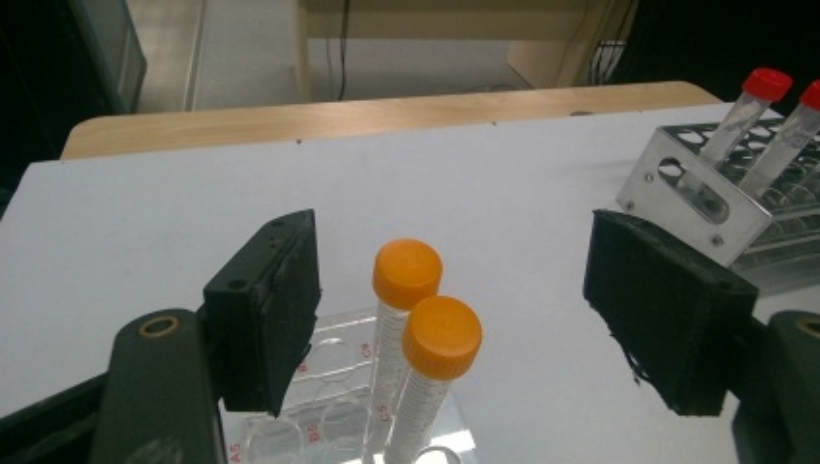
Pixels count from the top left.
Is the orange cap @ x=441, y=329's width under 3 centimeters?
Yes.

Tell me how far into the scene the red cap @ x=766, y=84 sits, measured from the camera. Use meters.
About 0.248 meters.

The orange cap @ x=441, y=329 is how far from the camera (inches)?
That's 4.4 inches.

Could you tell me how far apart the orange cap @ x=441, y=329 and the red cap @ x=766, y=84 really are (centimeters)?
Roughly 27.0 centimeters in a straight line.

